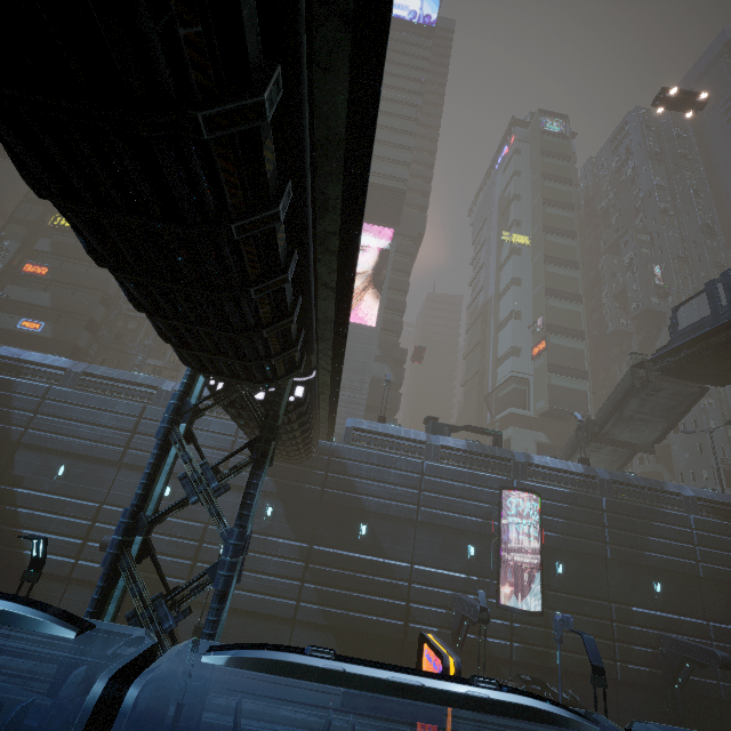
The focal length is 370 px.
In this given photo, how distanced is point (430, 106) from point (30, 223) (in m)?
59.6

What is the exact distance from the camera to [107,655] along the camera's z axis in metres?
8.53

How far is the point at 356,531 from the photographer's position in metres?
21.7

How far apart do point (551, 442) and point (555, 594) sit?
27.5 m

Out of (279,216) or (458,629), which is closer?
(279,216)

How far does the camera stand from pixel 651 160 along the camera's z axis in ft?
203

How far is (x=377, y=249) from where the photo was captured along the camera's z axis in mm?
64625

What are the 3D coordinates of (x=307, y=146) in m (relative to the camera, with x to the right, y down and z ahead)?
(-0.77, -2.92, 4.88)

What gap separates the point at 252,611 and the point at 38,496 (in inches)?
537

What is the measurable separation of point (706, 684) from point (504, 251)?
5583cm

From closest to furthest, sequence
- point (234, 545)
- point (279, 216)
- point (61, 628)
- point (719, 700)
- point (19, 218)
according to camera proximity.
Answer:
point (279, 216), point (61, 628), point (234, 545), point (719, 700), point (19, 218)

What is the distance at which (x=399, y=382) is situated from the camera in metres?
40.9

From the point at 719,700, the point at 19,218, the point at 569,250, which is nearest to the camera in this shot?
the point at 719,700

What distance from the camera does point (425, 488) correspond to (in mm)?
22906

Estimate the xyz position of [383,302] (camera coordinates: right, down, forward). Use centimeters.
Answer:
(200, -715, 4125)

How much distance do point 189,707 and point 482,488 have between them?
763 inches

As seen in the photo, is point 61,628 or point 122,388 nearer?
point 61,628

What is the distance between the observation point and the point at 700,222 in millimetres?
56125

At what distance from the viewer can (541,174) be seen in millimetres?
61562

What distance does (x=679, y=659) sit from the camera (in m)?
19.6

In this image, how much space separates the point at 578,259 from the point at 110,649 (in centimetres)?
6404

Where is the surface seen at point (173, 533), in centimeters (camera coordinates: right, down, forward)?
(-1075, 941, 2042)

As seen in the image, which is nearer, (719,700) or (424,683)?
(424,683)
